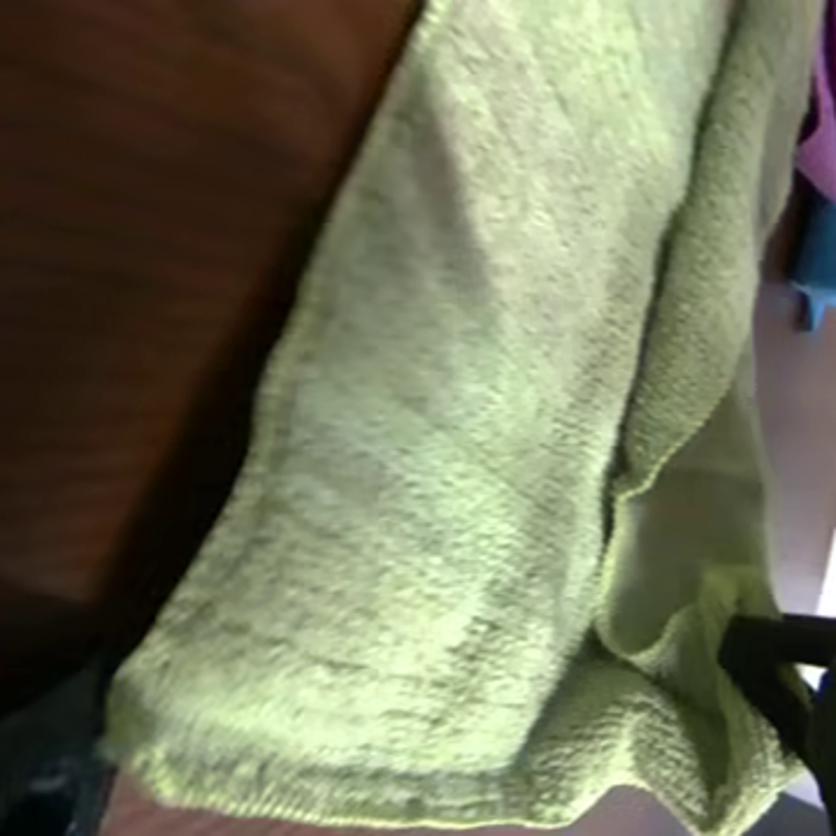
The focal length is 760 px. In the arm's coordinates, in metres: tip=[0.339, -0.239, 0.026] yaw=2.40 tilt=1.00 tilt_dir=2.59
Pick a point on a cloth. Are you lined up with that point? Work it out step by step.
Cloth: at (423, 660)
Where the gripper would land if it went straight down: (262, 606)
Error right in the picture ≈ 0.038 m
Error up in the picture ≈ -0.030 m
Picture right, in the arm's axes = (cos(yaw), sin(yaw)) = (cos(2.40), sin(2.40)) = (-0.737, 0.675)
Picture up, in the arm's axes = (-sin(yaw), cos(yaw)) = (-0.675, -0.737)
Move = error right × picture right + error up × picture up = 0.038 × (-0.737, 0.675) + (-0.030) × (-0.675, -0.737) = (-0.008, 0.048) m
Goal = tip + move = (0.339, -0.239) + (-0.008, 0.048) = (0.331, -0.191) m
Distance to move = √((-0.008)² + 0.048²) = 0.049 m
Lined up (within 0.02 m)? 0.049 ≥ 0.02, so no
